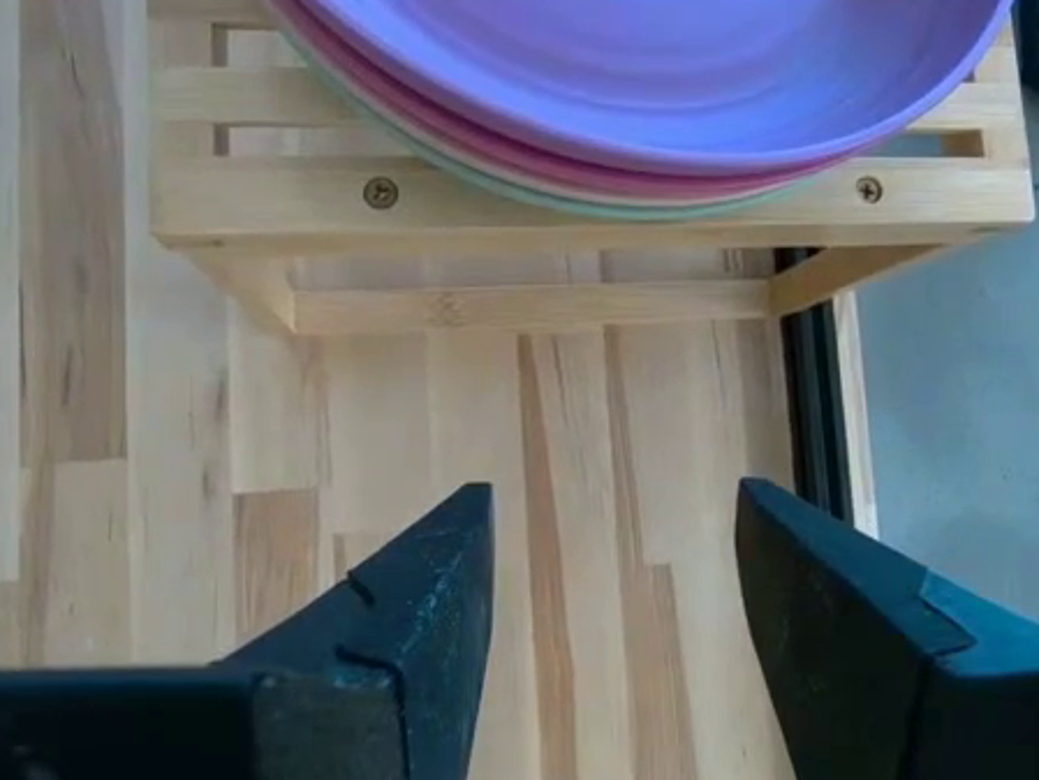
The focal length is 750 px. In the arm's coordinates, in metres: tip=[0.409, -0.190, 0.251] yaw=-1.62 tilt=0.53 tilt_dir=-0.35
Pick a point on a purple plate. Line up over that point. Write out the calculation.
Purple plate: pixel (656, 70)
Where the gripper would land: (477, 500)
Gap right in the picture ≈ 0.019 m
Gap up in the picture ≈ 0.094 m
Picture right, in the arm's axes = (cos(yaw), sin(yaw)) = (cos(-1.62), sin(-1.62)) = (-0.049, -0.999)
Picture up, in the arm's axes = (-sin(yaw), cos(yaw)) = (0.999, -0.049)
Move = gap right * picture right + gap up * picture up = 0.019 * (-0.049, -0.999) + 0.094 * (0.999, -0.049) = (0.093, -0.024) m
New position = tip + move = (0.409, -0.190) + (0.093, -0.024) = (0.502, -0.214) m
Distance to move = sqrt(0.093^2 + (-0.024)^2) = 0.096 m
Lined up to begin with (within 0.02 m)? 0.096 >= 0.02, so no
